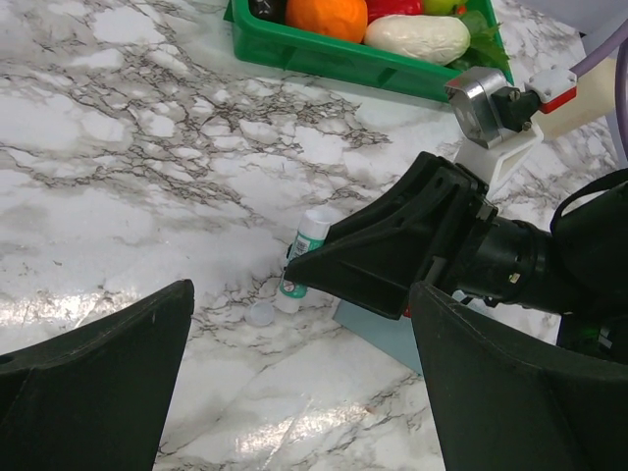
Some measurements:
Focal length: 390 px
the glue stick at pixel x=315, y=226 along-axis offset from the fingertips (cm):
8.3
